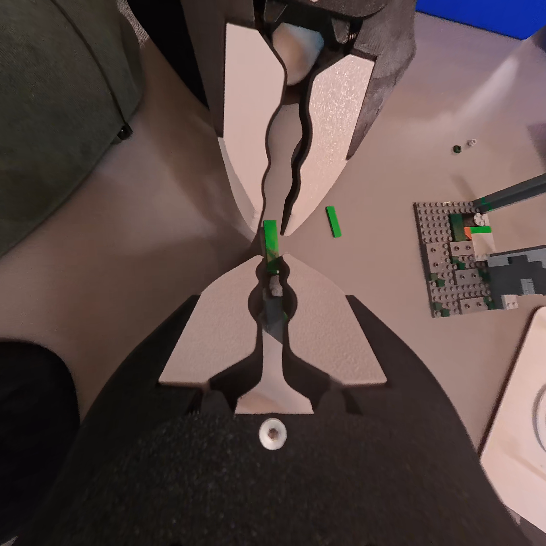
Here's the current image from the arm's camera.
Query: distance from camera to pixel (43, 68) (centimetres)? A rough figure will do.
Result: 12 cm.
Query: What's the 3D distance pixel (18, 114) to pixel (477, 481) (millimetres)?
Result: 234 mm.
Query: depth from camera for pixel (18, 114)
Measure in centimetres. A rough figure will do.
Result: 12 cm.
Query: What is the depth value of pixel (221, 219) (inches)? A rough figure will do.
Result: 8 in.
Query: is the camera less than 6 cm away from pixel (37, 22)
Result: No.
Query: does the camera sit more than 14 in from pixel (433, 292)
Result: No.
